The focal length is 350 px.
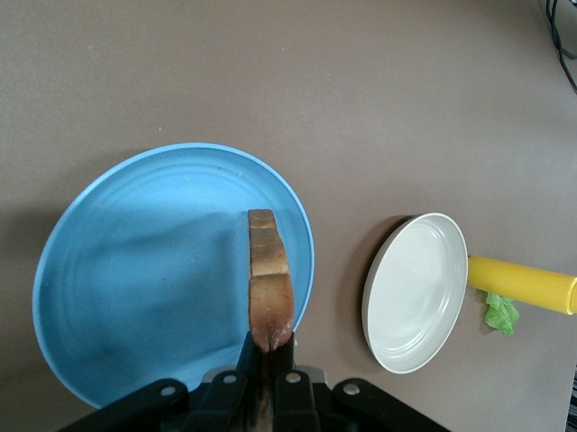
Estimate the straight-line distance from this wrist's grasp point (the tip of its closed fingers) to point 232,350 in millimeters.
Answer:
138

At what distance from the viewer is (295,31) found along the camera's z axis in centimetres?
29.5

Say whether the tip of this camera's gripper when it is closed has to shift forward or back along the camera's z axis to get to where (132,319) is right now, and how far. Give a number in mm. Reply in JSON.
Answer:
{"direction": "forward", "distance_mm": 77}

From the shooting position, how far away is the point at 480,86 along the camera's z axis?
18.86 inches

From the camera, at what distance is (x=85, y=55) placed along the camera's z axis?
0.212 meters

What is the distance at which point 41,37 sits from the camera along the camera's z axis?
19.9 cm

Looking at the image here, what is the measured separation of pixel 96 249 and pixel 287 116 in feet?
0.596

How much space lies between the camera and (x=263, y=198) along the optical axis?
0.291 m

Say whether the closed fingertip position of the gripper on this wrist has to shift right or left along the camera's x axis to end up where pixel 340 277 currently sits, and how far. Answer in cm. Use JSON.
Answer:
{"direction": "right", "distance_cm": 6.2}

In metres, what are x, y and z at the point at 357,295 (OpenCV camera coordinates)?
(0.074, 0.085, 0.390)

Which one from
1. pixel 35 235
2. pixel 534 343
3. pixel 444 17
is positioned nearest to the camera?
pixel 35 235

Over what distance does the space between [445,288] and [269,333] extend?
410mm

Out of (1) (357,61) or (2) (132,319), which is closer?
(2) (132,319)

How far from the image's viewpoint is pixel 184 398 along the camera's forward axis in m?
0.111

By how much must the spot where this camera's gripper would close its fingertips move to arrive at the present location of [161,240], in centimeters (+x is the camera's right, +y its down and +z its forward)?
(-8.2, -4.7, 8.3)

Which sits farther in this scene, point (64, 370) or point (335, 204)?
point (335, 204)

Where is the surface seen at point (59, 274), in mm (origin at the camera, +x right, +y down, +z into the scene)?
(-139, 33, 207)

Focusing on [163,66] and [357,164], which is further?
[357,164]

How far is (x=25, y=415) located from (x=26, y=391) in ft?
0.051

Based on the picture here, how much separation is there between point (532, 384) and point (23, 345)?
957 mm

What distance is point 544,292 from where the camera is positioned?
43.1 centimetres

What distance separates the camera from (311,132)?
321 millimetres

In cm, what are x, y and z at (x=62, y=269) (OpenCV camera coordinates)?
(-13.7, 3.0, 20.8)

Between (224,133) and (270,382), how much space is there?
0.644 ft

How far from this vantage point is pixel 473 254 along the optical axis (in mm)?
535

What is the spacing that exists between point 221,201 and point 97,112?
0.333ft

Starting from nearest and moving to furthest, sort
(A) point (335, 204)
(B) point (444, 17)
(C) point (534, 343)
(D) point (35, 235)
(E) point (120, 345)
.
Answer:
(D) point (35, 235)
(E) point (120, 345)
(A) point (335, 204)
(B) point (444, 17)
(C) point (534, 343)
